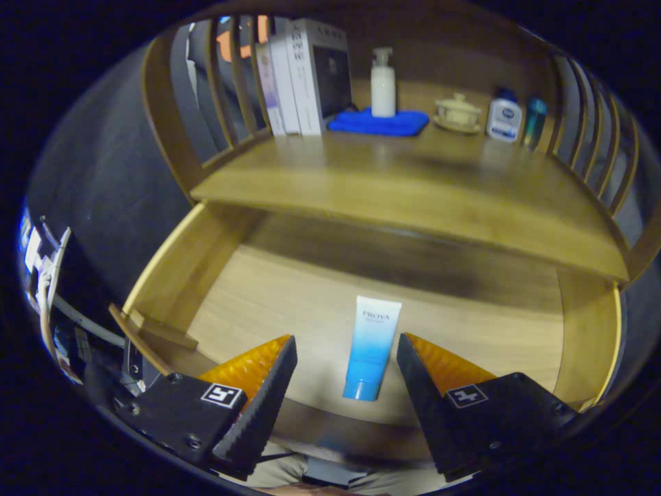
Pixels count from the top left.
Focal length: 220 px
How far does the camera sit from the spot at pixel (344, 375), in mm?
187 mm.

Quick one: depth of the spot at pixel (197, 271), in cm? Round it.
25 cm.

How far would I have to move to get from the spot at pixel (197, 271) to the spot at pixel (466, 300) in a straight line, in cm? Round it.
33 cm.

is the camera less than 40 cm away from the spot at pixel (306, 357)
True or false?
True.

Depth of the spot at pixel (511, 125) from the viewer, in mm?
227 mm.

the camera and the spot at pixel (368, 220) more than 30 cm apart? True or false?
False.

